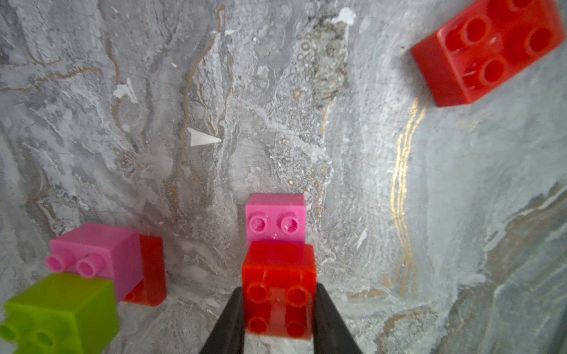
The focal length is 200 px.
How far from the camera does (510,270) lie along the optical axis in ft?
0.38

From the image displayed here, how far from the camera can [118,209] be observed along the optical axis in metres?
0.13

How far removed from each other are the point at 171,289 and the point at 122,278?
4.8 cm

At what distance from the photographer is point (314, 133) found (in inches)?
4.24

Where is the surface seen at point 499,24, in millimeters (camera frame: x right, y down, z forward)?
(84, -56, 76)

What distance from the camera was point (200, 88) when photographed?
0.353ft

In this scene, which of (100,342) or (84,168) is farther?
(84,168)

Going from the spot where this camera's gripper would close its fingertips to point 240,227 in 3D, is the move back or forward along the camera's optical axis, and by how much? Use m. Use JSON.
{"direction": "forward", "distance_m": 0.031}

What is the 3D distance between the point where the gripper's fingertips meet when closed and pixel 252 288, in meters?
0.02

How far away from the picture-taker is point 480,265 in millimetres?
118

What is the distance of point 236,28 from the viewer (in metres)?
0.10

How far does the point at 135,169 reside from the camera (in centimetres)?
12.3

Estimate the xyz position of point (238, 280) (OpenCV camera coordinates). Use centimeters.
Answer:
(-2.7, 6.4, 13.6)

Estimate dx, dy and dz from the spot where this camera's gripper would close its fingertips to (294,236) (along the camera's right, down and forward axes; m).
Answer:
(0.008, -0.024, 0.007)

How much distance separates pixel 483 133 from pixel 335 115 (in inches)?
2.94

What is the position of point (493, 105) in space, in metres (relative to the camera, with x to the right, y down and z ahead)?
(0.105, -0.035, 0.097)

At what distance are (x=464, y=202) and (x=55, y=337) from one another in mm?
199

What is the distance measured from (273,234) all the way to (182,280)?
0.282 feet

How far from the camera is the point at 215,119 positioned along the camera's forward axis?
111 mm

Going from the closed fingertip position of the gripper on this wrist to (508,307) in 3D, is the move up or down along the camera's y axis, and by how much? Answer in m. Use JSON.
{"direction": "down", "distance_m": 0.023}

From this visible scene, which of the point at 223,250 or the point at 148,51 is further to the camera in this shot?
the point at 223,250

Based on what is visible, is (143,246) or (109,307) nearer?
(109,307)

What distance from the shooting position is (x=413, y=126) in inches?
4.04

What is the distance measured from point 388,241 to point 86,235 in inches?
6.50

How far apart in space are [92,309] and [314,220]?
0.11m
